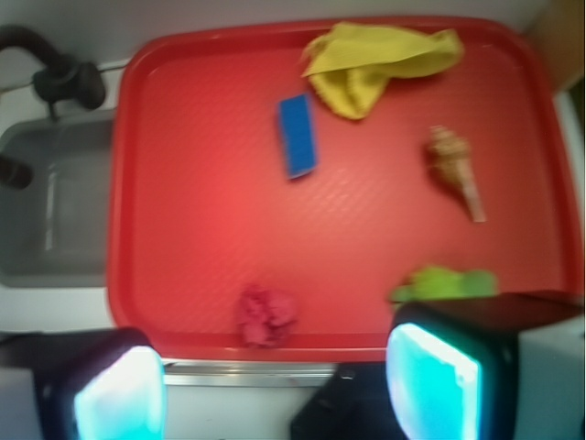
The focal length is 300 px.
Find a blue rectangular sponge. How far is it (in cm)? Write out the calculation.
Position in the image: (296, 127)
Endpoints: (291, 98), (303, 174)
Apparent size = √((303 - 291)² + (174 - 98)²) = 77 px
Physical size ≈ 6.7 cm
Depth = focal length · physical size / apparent size = 300 · 6.7 / 77 = 26.1 cm
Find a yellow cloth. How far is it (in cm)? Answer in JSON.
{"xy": [357, 59], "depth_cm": 24.1}
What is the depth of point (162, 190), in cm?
27.1
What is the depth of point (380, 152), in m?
0.260
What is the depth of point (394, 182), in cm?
25.5
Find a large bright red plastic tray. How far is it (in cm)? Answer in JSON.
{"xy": [211, 219], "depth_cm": 26.3}
